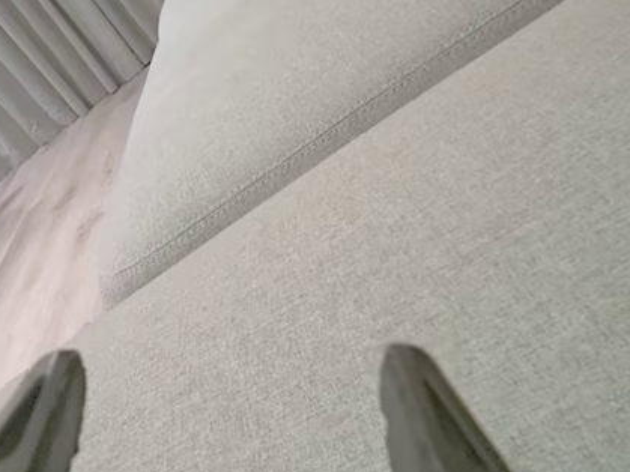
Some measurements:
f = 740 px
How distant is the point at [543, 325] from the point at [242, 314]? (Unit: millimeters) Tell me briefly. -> Taking depth into account, the point at [242, 314] and the point at [543, 325] are 146 millimeters apart.
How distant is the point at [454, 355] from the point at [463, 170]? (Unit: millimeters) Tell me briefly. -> Taking depth into account, the point at [463, 170] and the point at [454, 355] are 113 millimeters apart.
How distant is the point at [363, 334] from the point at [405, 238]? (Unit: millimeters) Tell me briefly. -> Taking depth into account, the point at [405, 238] and the point at [363, 334] are 53 millimeters apart.
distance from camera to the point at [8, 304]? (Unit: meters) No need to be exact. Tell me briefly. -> The camera sees the point at [8, 304] at a depth of 2.03 meters.
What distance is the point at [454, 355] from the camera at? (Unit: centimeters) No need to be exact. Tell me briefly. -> Seen from the camera, the point at [454, 355] lies at a depth of 24 centimeters.
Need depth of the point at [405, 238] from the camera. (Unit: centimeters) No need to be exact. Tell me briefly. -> From where the picture was taken, the point at [405, 238] is about 31 centimeters away.
